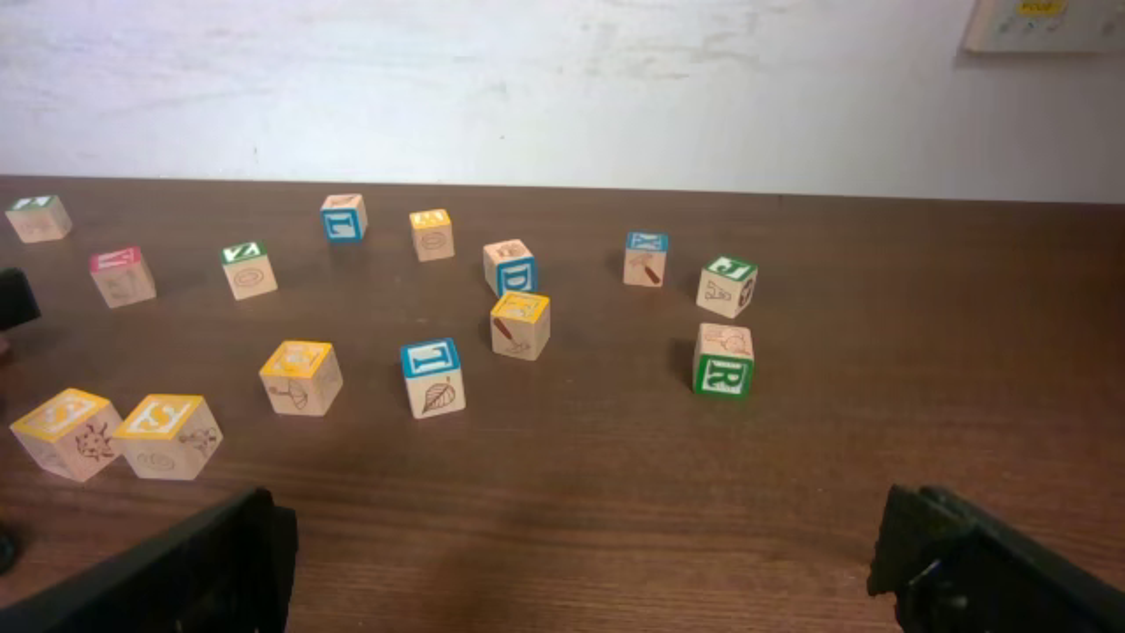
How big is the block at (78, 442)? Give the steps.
Actual size ≈ 4.3 cm
Edge pixels: (50, 400), (97, 470)
Size in pixels = √((97 - 50)² + (470 - 400)²) = 84 px
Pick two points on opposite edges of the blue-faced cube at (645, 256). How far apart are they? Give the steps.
Actual size ≈ 4.0 cm
Edge pixels: (645, 232), (645, 285)
Size in pixels = 285 - 232 = 53 px
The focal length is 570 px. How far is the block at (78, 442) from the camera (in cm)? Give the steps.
Depth = focal length × actual size / size in pixels = 570 × 4.3 / 84 = 29.2 cm
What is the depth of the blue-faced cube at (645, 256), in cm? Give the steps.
Depth = focal length × actual size / size in pixels = 570 × 4.0 / 53 = 43.0 cm
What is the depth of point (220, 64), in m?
0.554
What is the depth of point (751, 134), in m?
0.564
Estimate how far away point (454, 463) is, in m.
0.297
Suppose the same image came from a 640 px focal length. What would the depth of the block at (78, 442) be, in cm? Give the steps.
Depth = focal length × actual size / size in pixels = 640 × 4.3 / 84 = 32.8 cm
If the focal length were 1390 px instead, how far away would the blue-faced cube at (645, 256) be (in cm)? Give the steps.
Depth = focal length × actual size / size in pixels = 1390 × 4.0 / 53 = 104.9 cm
